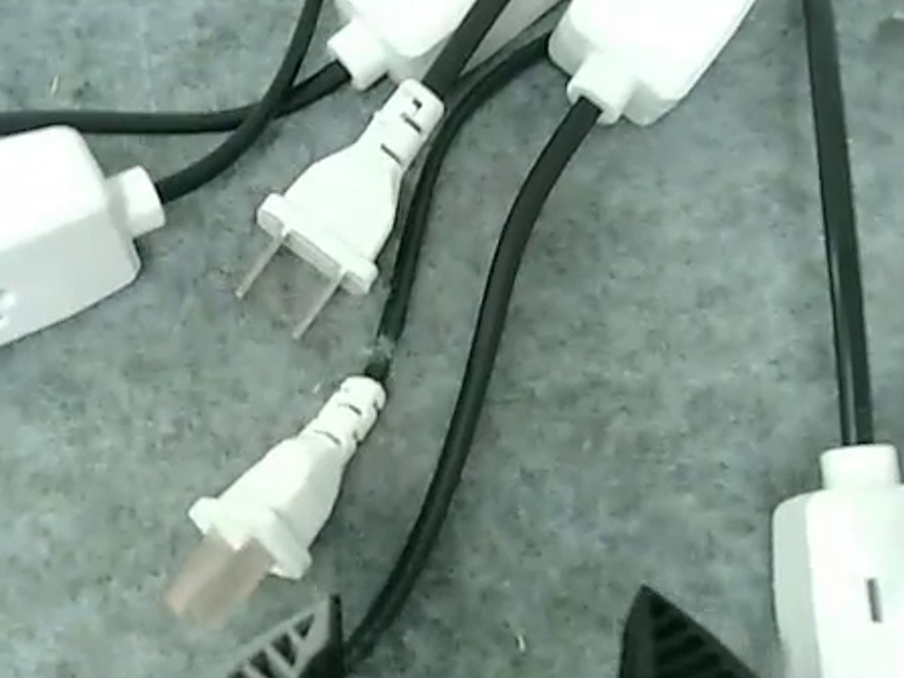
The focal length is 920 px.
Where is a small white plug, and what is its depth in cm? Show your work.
Pixel: (335, 214)
Edge pixels: (293, 184), (393, 224)
Size in the image = sqrt((393 - 293)**2 + (224 - 184)**2) = 108 px
Physical size ~ 1.7 cm
Distance from the camera = focal length * physical size / size in the image = 920 * 1.7 / 108 = 14.5 cm
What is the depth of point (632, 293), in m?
0.160
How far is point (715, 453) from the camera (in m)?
0.156
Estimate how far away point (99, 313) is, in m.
0.151
